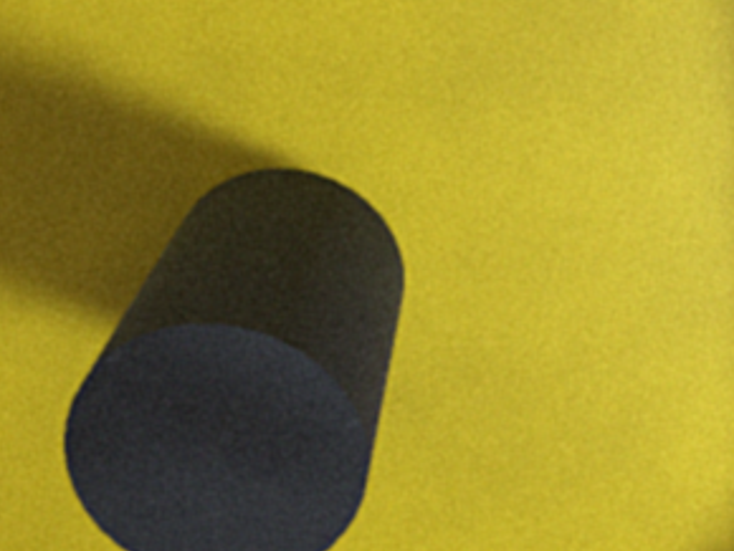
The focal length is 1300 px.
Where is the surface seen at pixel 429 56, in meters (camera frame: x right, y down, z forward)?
(0.010, -0.036, 0.214)

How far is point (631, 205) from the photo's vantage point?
0.726 ft

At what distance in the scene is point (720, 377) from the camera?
23.4 centimetres

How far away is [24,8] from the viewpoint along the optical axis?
8.60 inches

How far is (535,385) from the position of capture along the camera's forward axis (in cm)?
23.9

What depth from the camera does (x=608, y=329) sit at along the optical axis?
0.761 feet

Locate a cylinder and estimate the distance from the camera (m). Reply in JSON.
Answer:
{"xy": [244, 382], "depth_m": 0.177}

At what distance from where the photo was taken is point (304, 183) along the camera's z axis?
0.220 m

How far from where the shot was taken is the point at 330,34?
0.703 feet

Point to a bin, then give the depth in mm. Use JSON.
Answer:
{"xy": [580, 104], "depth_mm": 215}

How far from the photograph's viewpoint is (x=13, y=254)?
238mm

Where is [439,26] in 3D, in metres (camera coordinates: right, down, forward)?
(0.012, -0.041, 0.212)
